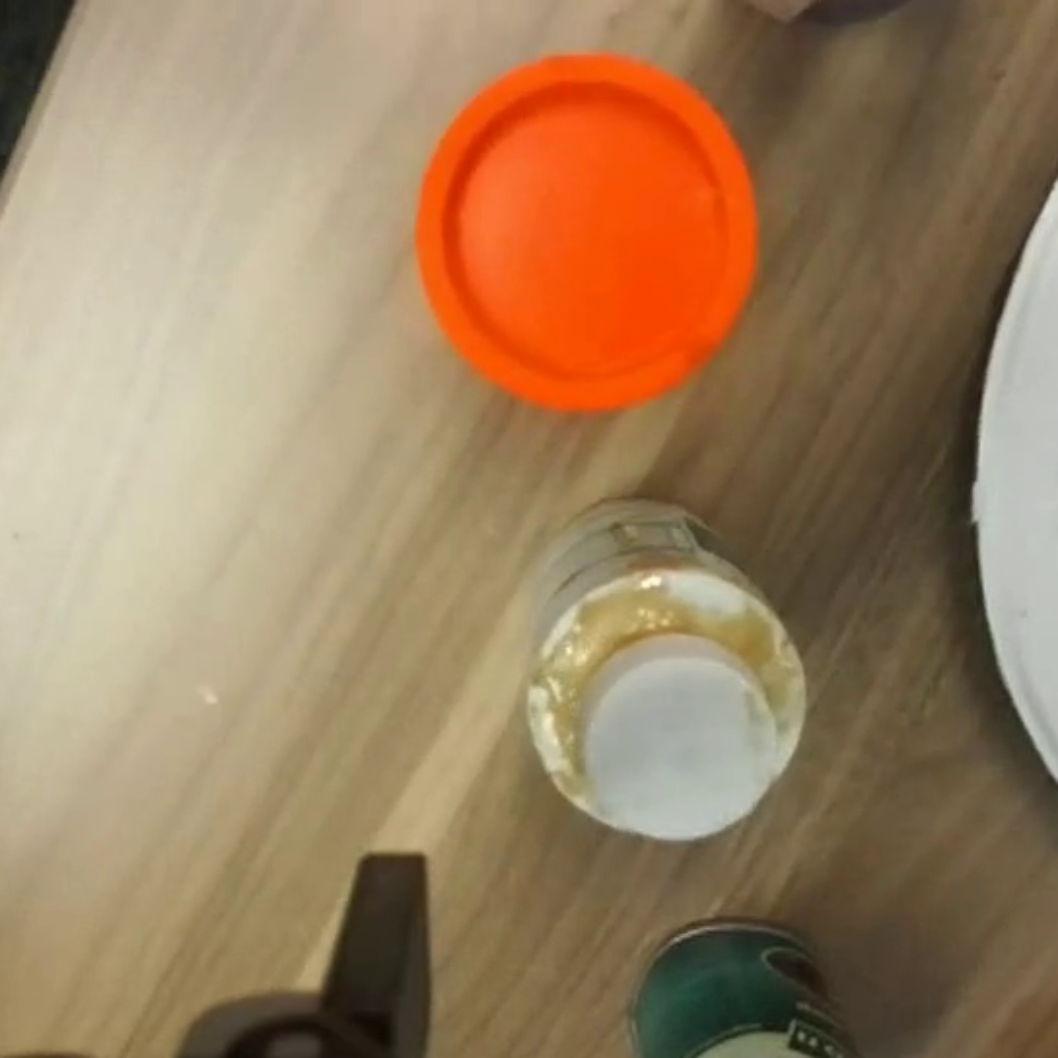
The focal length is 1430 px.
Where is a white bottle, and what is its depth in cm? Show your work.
Pixel: (664, 673)
Edges: (533, 663), (803, 678)
Size in pixels = √((803 - 533)² + (678 - 663)²) = 270 px
Physical size ≈ 3.9 cm
Depth = focal length · physical size / size in pixels = 1430 · 3.9 / 270 = 20.7 cm
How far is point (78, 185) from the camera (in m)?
0.261
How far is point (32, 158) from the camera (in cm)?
26.0
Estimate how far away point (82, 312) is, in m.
0.268
